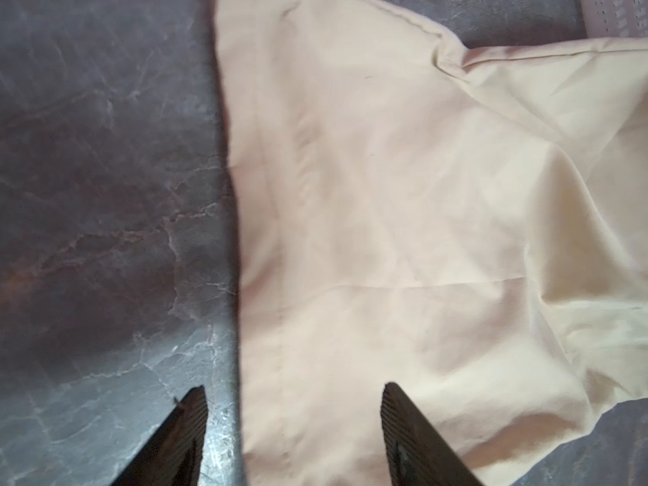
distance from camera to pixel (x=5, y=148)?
about 4.2 in

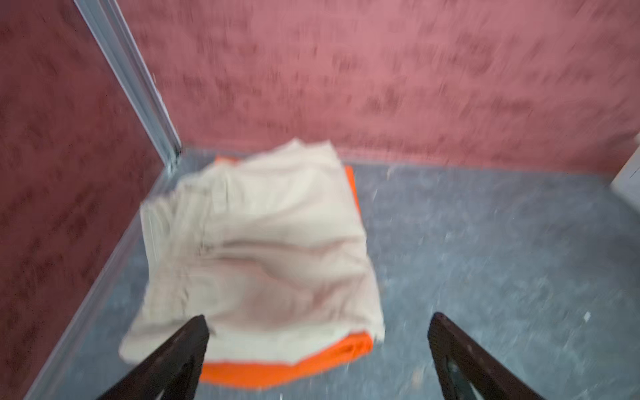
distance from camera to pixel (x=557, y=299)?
about 13.0 in

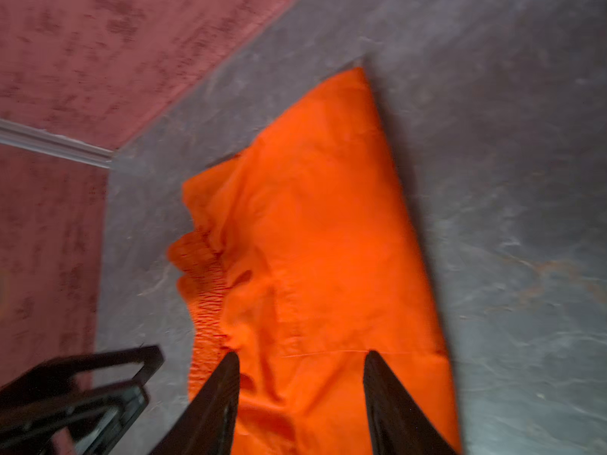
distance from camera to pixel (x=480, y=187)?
about 6.8 in

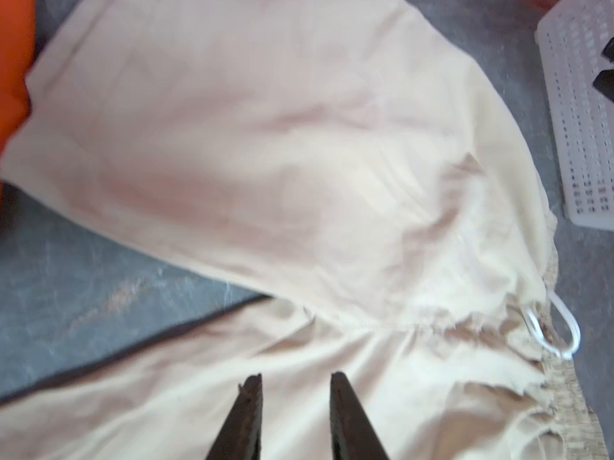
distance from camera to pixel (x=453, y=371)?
about 10.6 in

